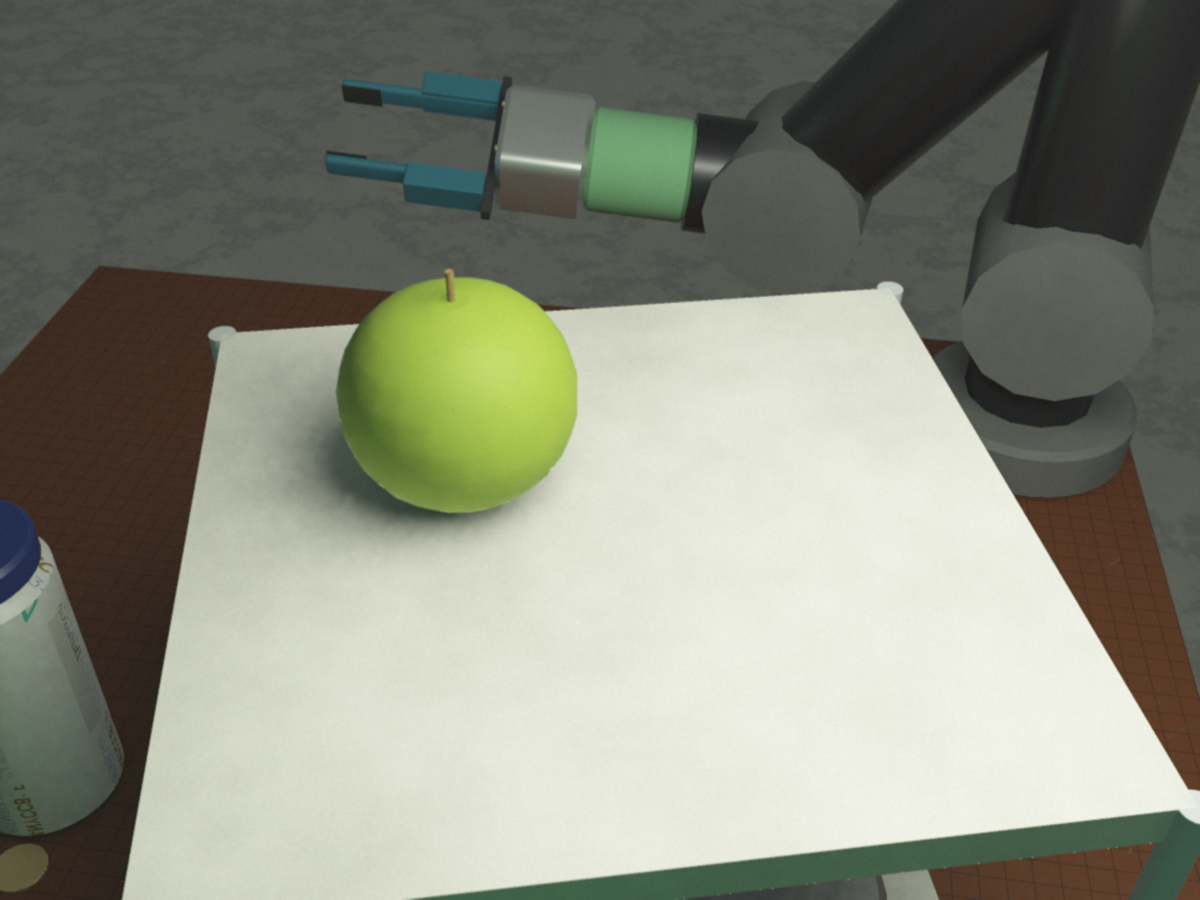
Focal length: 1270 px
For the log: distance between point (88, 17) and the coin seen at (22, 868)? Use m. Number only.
3.45
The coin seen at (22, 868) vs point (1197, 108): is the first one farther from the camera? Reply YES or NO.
NO
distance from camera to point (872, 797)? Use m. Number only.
0.33
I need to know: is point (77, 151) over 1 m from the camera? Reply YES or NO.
YES
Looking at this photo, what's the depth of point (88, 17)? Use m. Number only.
3.49
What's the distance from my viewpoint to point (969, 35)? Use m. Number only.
0.66
